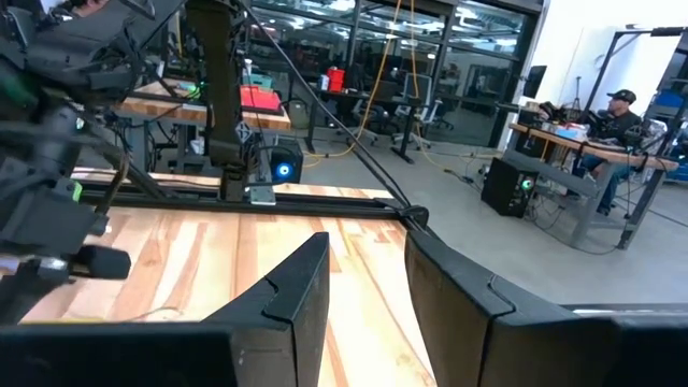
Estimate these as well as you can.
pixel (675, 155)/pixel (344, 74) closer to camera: pixel (675, 155)
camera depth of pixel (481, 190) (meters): 4.01
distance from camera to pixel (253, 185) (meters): 0.74
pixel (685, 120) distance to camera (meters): 2.97
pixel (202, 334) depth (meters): 0.04
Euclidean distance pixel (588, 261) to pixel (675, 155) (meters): 1.32
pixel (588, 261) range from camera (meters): 2.76
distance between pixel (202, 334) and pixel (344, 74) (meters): 4.38
